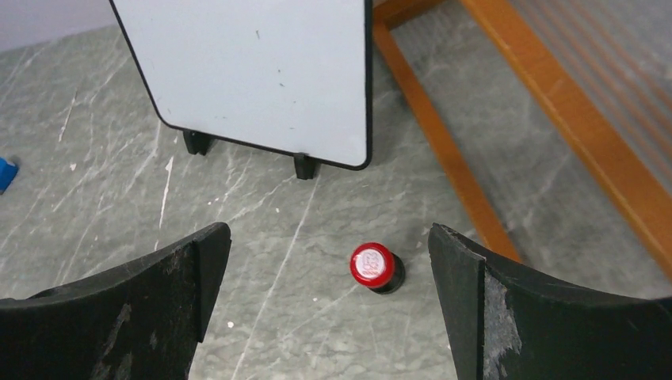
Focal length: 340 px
The estimated width of the red cap is 3.5 cm.
Of the red cap and the blue block eraser, the one in front from the camera's view is the red cap.
